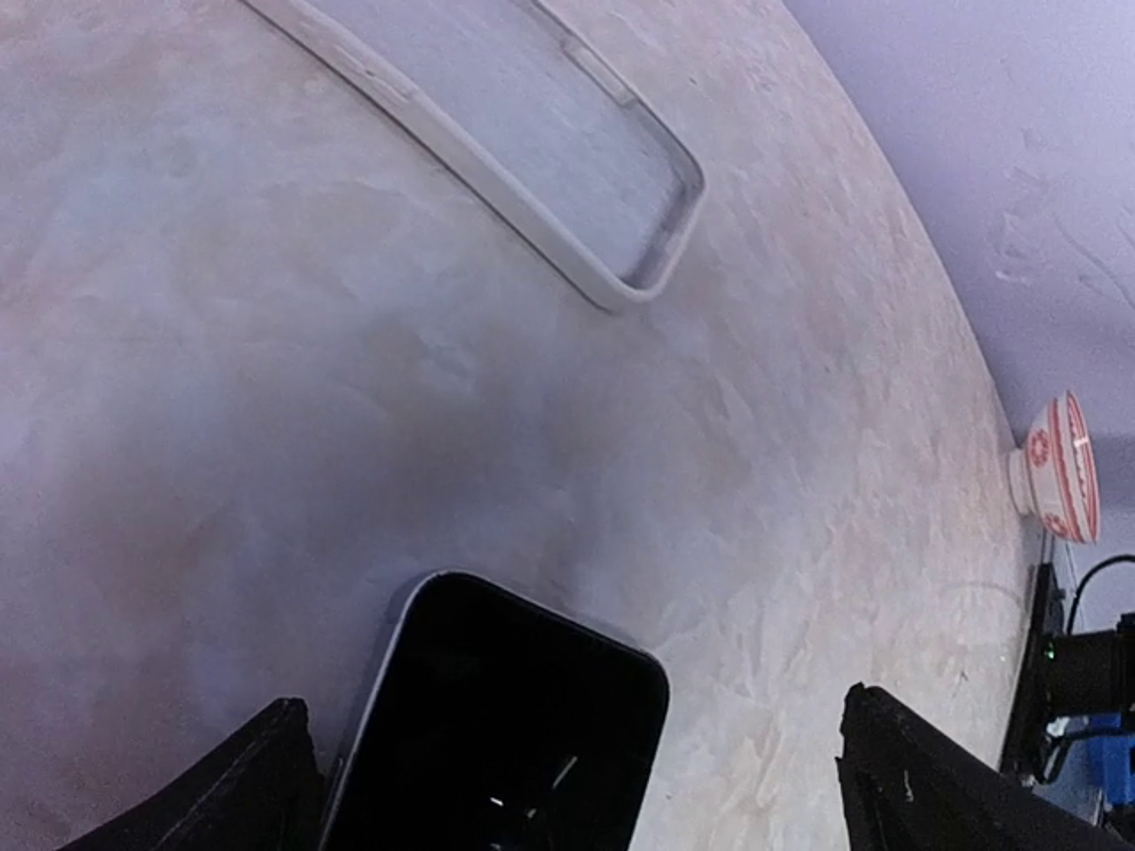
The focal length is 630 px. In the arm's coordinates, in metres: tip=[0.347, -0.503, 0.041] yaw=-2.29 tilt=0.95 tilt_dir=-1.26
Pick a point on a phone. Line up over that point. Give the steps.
Phone: at (506, 734)
Where the gripper would land: (503, 719)
Offset right in the picture ≈ 0.000 m
Offset up in the picture ≈ -0.004 m
Picture right, in the arm's axes = (cos(yaw), sin(yaw)) = (cos(-2.29), sin(-2.29)) = (-0.659, -0.752)
Picture up, in the arm's axes = (-sin(yaw), cos(yaw)) = (0.752, -0.659)
Move = offset right × picture right + offset up × picture up = 0.000 × (-0.659, -0.752) + (-0.004) × (0.752, -0.659) = (-0.003, 0.003) m
Goal = tip + move = (0.347, -0.503) + (-0.003, 0.003) = (0.344, -0.500) m
Distance to move = √((-0.003)² + 0.003²) = 0.004 m
Lined up to begin with (within 0.02 m)? 0.004 < 0.02, so yes
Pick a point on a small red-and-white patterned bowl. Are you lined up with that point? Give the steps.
Small red-and-white patterned bowl: at (1054, 486)
Where the gripper would land: (503, 719)
Offset right in the picture ≈ 0.394 m
Offset up in the picture ≈ 0.078 m
Picture right, in the arm's axes = (cos(yaw), sin(yaw)) = (cos(-2.29), sin(-2.29)) = (-0.659, -0.752)
Picture up, in the arm's axes = (-sin(yaw), cos(yaw)) = (0.752, -0.659)
Move = offset right × picture right + offset up × picture up = 0.394 × (-0.659, -0.752) + 0.078 × (0.752, -0.659) = (-0.201, -0.348) m
Goal = tip + move = (0.347, -0.503) + (-0.201, -0.348) = (0.146, -0.851) m
Distance to move = √((-0.201)² + (-0.348)²) = 0.402 m
Lined up (within 0.02 m)? 0.402 ≥ 0.02, so no
